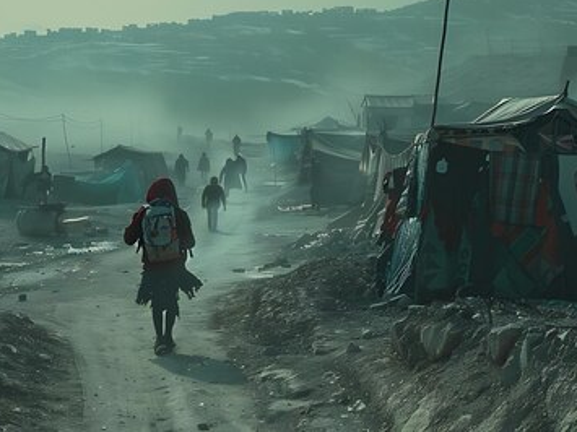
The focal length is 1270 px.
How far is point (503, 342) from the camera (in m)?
8.977
